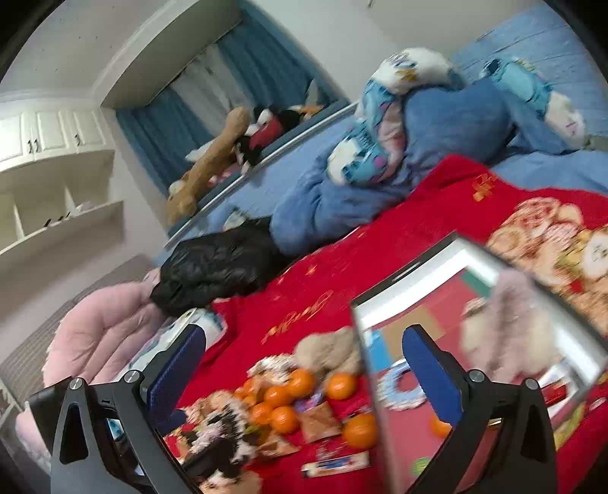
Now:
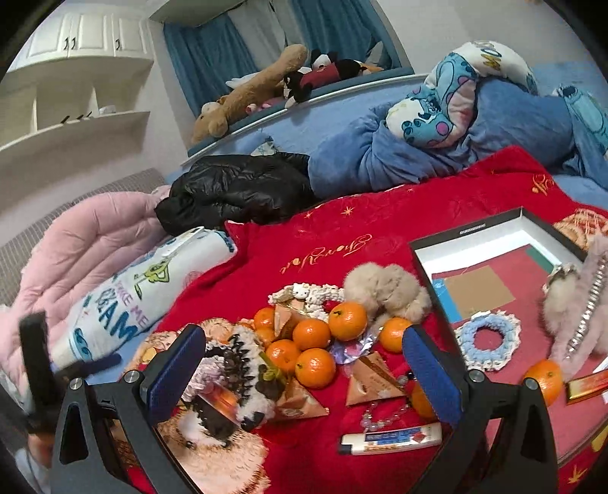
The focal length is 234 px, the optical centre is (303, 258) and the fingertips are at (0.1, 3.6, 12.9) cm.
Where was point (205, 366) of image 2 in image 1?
[209, 430]
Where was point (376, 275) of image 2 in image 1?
[315, 344]
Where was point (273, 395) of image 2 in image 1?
[255, 442]
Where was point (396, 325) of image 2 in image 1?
[337, 379]
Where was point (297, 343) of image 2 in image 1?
[269, 404]
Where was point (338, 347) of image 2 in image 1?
[301, 401]
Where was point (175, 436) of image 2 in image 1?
[203, 482]
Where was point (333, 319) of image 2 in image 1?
[288, 384]
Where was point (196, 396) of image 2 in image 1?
[207, 451]
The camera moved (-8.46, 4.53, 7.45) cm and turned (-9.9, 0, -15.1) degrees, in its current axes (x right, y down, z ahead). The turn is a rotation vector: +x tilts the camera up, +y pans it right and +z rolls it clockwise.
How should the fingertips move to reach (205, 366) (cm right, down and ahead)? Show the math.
In image 1: (209, 430)
Lens distortion: too large to triangulate
Depth ≈ 19.5 cm
Right of the camera ≈ -9.5 cm
Down from the camera ≈ 10.5 cm
From the fingertips = (right, down, depth) − fingertips = (-9.5, 10.5, 19.5) − (0.1, 3.6, 12.9) = (-9.6, 6.9, 6.6) cm
Is that point where the fingertips would close? no
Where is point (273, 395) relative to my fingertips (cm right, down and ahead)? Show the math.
In image 1: (255, 442)
Lens distortion: too large to triangulate
Depth ≈ 16.3 cm
Right of the camera ≈ -2.4 cm
Down from the camera ≈ 10.9 cm
From the fingertips = (right, down, depth) − fingertips = (-2.4, 10.9, 16.3) − (0.1, 3.6, 12.9) = (-2.5, 7.3, 3.4) cm
Is that point where the fingertips would close? no
